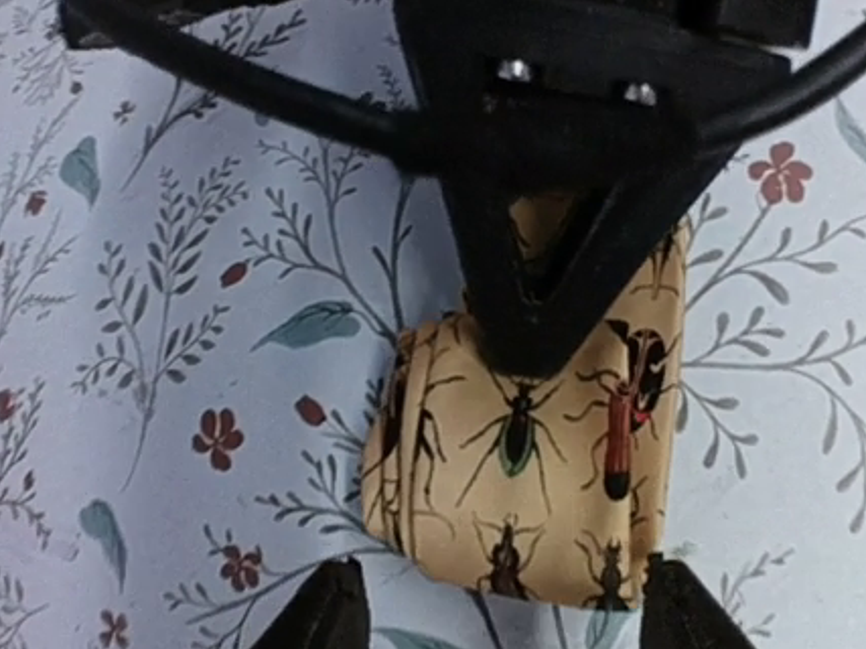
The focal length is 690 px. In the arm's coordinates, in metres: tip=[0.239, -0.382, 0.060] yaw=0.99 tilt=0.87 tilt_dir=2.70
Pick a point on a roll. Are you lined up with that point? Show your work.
Roll: at (528, 457)
Where the gripper would land if lowered straight down: (531, 577)
Error right in the picture ≈ 0.000 m
Error up in the picture ≈ 0.024 m
Picture right, in the arm's axes = (cos(yaw), sin(yaw)) = (cos(0.99), sin(0.99)) = (0.549, 0.836)
Picture up, in the arm's axes = (-sin(yaw), cos(yaw)) = (-0.836, 0.549)
Move = error right × picture right + error up × picture up = 0.000 × (0.549, 0.836) + 0.024 × (-0.836, 0.549) = (-0.020, 0.013) m
Goal = tip + move = (0.239, -0.382) + (-0.020, 0.013) = (0.219, -0.369) m
Distance to move = √((-0.020)² + 0.013²) = 0.024 m
Lined up (within 0.02 m)? 0.024 ≥ 0.02, so no
